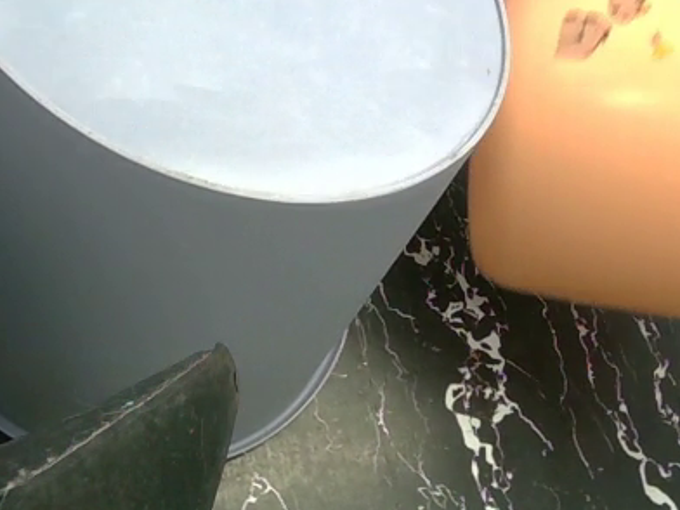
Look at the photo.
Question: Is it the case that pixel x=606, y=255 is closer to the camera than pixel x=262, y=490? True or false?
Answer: true

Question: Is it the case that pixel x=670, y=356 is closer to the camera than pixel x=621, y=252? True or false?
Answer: false

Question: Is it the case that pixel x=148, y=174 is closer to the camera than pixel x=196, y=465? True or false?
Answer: false

